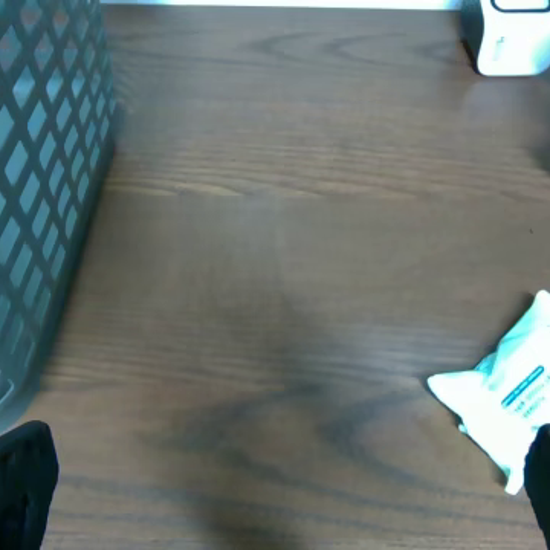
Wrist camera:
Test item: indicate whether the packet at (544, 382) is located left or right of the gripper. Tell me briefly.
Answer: I'm going with right.
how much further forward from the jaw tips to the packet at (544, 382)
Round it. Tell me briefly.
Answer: 19 cm forward.
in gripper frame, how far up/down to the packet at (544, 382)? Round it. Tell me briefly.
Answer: You'd move 14 cm down.
